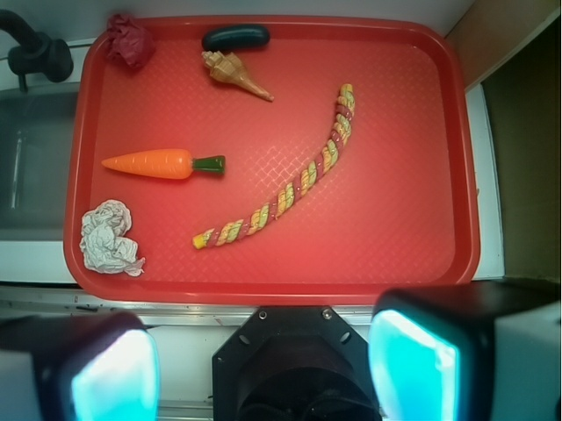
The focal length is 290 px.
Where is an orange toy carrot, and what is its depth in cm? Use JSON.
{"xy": [174, 164], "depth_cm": 27.2}
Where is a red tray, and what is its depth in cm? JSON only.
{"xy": [389, 219], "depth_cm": 28.8}
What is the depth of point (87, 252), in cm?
25.4
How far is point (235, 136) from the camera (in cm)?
29.5
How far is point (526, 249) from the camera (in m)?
0.27
